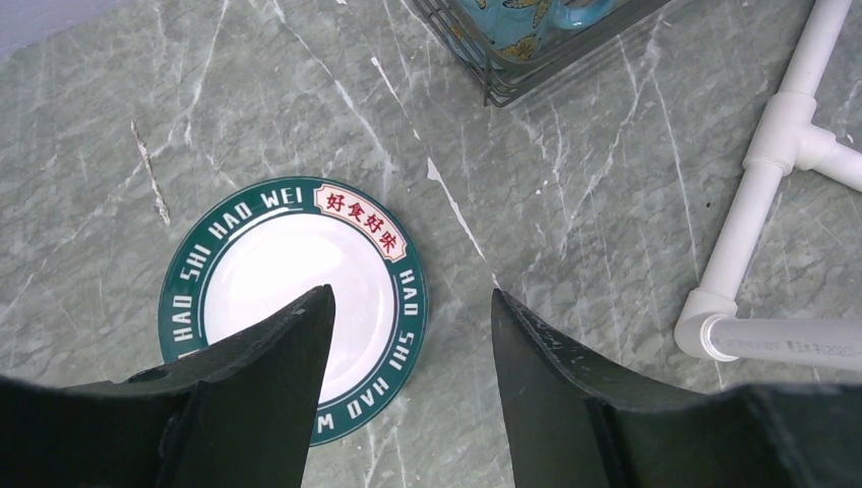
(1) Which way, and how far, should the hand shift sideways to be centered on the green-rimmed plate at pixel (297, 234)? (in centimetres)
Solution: Left by 10.1 centimetres.
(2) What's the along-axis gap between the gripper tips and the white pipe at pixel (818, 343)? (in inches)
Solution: 0.8 inches.
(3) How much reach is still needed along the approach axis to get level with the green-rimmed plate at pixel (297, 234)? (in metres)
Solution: 0.147 metres.
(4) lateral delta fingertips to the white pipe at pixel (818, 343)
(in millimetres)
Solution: Right by 201 millimetres.
